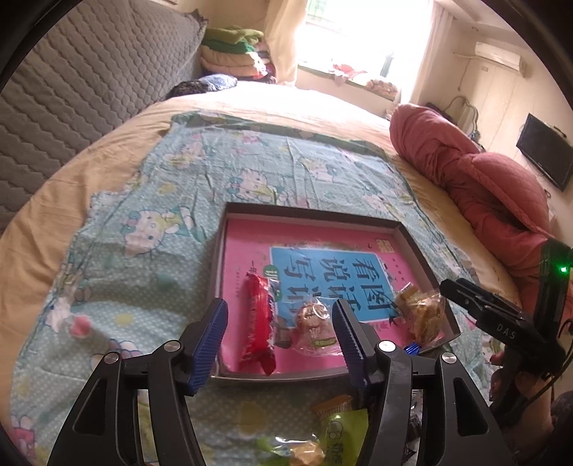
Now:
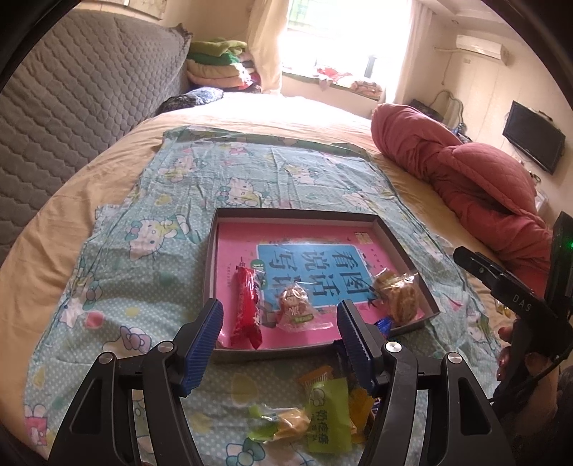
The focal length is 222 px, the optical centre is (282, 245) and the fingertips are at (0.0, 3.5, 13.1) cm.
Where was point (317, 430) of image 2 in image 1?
[330, 461]
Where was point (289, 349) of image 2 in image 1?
[307, 378]
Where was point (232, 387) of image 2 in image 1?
[239, 417]
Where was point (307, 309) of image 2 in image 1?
[330, 332]
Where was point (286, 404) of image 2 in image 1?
[297, 433]
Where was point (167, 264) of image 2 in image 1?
[166, 265]
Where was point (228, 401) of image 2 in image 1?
[234, 432]
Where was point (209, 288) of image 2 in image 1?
[215, 294]
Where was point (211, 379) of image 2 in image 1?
[214, 408]
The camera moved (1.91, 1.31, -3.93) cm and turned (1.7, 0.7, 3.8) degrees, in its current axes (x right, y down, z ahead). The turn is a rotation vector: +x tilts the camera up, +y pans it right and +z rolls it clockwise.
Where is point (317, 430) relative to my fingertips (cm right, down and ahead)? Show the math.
In image 1: (330, 461)
Lens distortion: too large to triangulate
Depth ≈ 15.0 cm
Right of the camera ≈ 3.2 cm
Down from the camera ≈ 17.1 cm
From the fingertips = (right, down, depth) − fingertips = (3.2, 17.1, 15.0) − (0.0, 3.5, 13.1) = (3.2, 13.6, 1.9) cm
Would closing now pinch that exact spot? no
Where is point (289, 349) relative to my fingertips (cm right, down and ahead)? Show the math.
In image 1: (307, 378)
Lens distortion: too large to triangulate
Depth ≈ 19.1 cm
Right of the camera ≈ 0.7 cm
Down from the camera ≈ 9.7 cm
From the fingertips = (right, down, depth) − fingertips = (0.7, 9.7, 19.1) − (0.0, 3.5, 13.1) = (0.7, 6.2, 6.0) cm
Would closing now pinch that exact spot? no
